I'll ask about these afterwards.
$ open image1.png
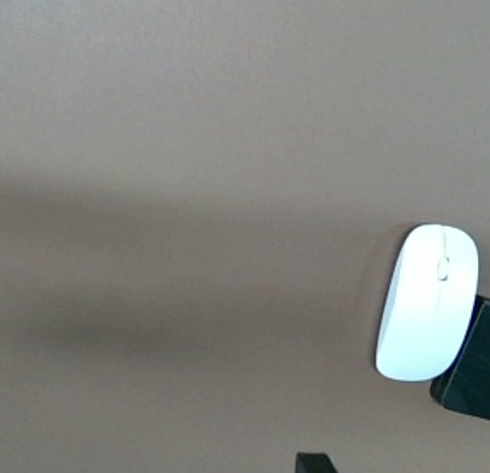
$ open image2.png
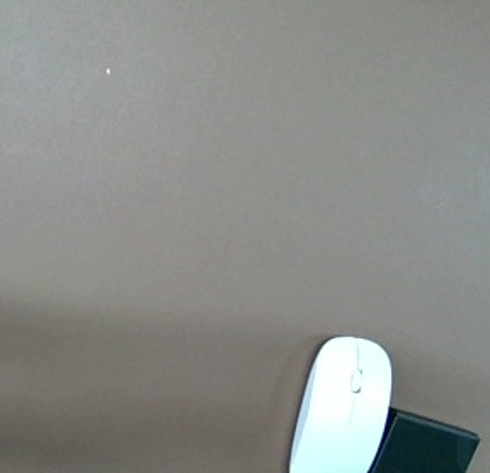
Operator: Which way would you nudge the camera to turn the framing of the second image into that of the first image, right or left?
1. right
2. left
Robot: 2. left
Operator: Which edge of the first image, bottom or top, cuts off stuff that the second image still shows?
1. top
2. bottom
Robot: 1. top
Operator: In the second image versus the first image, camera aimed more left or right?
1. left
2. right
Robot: 2. right
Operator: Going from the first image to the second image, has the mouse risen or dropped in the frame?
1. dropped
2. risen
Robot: 1. dropped
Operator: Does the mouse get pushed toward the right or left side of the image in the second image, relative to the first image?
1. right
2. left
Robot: 2. left
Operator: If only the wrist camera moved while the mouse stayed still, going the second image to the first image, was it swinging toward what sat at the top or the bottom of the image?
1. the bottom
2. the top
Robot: 1. the bottom
